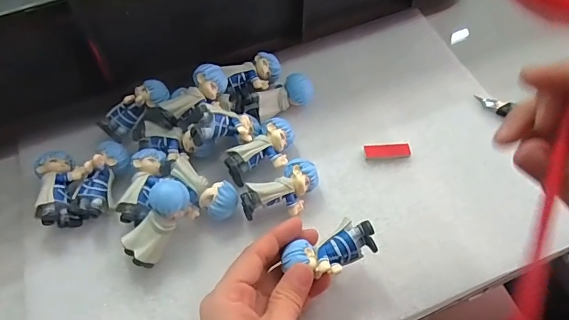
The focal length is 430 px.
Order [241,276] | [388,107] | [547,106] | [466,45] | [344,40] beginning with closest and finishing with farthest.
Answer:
[547,106]
[241,276]
[388,107]
[344,40]
[466,45]

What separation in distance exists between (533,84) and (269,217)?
197mm

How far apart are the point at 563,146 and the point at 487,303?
2.723 ft

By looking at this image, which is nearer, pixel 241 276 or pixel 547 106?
pixel 547 106

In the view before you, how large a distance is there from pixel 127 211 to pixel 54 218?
2.17 inches

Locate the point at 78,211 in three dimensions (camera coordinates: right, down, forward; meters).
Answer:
(-0.153, 0.038, 0.321)

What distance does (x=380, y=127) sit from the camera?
1.229 feet

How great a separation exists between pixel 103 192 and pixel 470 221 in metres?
0.28

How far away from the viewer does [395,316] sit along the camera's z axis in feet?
0.95

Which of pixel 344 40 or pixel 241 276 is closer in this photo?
pixel 241 276

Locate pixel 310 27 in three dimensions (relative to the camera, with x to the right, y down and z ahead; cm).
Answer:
(2.4, -12.3, 40.2)

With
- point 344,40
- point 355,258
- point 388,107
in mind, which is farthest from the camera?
point 344,40

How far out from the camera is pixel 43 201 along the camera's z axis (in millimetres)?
311

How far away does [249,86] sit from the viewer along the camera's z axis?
0.38 m

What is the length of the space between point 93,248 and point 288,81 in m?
0.21

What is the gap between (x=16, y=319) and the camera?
29.3 centimetres

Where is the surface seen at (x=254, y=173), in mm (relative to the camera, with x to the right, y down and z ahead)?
(-24, 11, 341)

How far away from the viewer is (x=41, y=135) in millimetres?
388

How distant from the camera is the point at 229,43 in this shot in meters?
0.42

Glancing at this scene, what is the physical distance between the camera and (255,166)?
13.35 inches

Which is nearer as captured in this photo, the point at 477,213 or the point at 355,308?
the point at 355,308

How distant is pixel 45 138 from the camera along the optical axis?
0.39 meters

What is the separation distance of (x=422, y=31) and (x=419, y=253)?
0.24 meters
